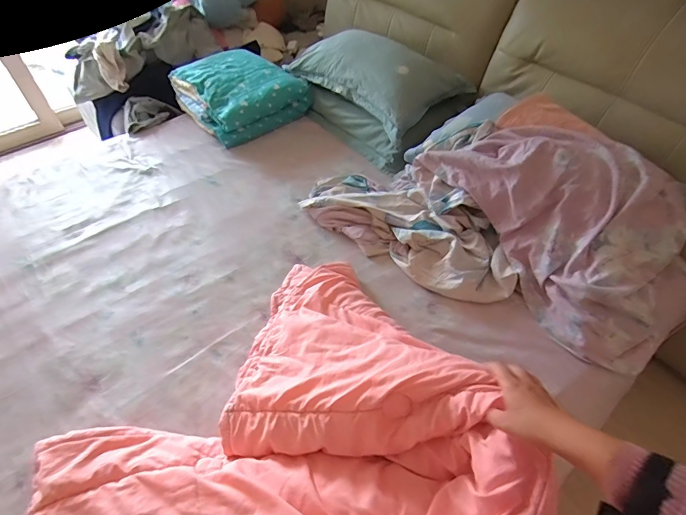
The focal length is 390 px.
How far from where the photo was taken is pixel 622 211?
932 mm

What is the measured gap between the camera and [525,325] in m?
1.041

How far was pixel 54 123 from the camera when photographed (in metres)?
2.064

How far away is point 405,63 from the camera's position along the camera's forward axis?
134.3 centimetres

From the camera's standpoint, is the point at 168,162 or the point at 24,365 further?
the point at 168,162

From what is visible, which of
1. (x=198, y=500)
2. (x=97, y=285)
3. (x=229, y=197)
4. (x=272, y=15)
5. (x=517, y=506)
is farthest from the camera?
(x=272, y=15)

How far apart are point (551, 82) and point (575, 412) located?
3.273 ft

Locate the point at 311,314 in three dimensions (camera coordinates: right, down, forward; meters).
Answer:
(-0.072, 0.129, 0.891)

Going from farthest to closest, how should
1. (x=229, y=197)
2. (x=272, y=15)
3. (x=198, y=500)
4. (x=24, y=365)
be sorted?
(x=272, y=15) → (x=229, y=197) → (x=24, y=365) → (x=198, y=500)

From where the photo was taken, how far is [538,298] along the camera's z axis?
1.039 meters

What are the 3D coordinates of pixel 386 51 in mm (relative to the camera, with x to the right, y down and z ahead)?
(153, -718, 1370)

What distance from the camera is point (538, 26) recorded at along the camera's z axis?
4.091 feet

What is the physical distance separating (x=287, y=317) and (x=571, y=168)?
77.4 centimetres

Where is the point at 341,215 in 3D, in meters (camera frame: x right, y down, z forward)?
(-0.004, -0.130, 1.210)

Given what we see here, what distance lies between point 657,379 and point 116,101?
2.268 meters

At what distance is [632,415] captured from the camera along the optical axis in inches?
51.27

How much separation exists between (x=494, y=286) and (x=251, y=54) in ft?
4.101

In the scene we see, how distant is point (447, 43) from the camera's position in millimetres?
1413

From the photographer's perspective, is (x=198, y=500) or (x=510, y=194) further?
(x=510, y=194)

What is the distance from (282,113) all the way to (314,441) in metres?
1.189

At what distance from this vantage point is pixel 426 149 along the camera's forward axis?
47.27 inches

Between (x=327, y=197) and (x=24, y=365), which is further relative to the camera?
(x=327, y=197)

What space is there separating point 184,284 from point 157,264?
12.0cm
